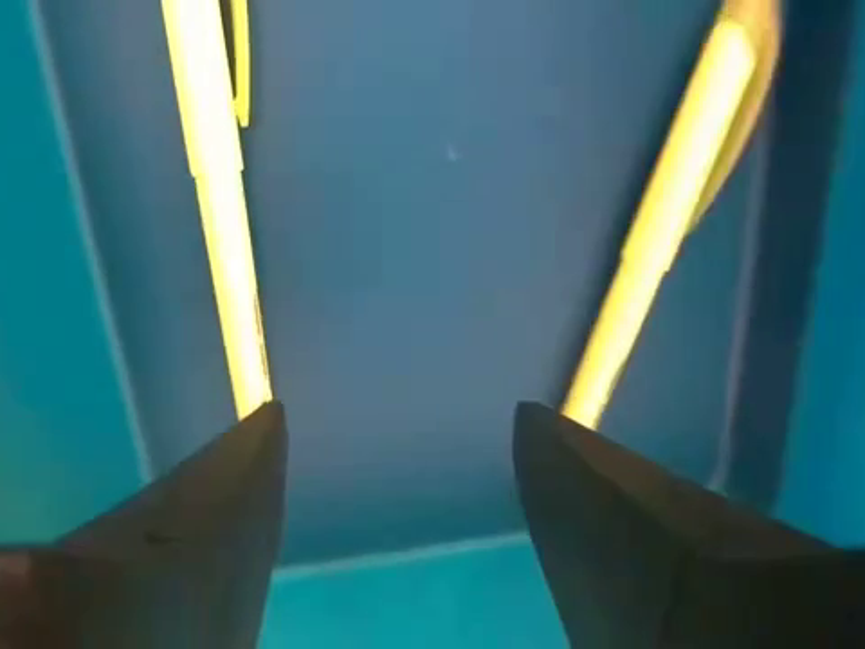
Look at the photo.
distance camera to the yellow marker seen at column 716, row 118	13cm.
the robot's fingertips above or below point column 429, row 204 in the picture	Below.
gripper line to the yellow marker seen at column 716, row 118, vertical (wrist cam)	Up 5cm.
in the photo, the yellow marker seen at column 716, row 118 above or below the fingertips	Above.
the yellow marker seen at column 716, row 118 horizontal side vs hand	Right.
